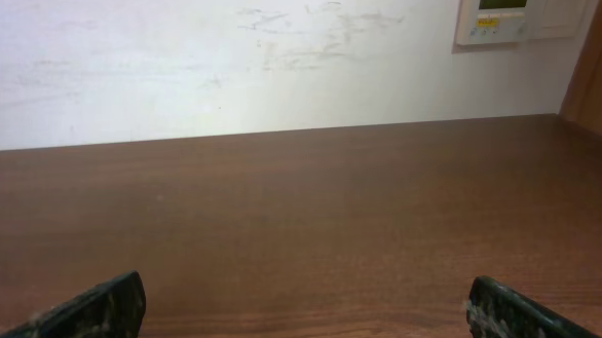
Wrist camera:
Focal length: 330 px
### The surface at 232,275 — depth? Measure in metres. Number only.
0.326

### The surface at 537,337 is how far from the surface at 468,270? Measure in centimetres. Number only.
28.4

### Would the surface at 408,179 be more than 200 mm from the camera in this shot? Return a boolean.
true

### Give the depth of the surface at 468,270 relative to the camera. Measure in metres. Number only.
0.316

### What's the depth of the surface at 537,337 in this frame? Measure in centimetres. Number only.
6.5

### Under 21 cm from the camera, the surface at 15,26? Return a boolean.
false

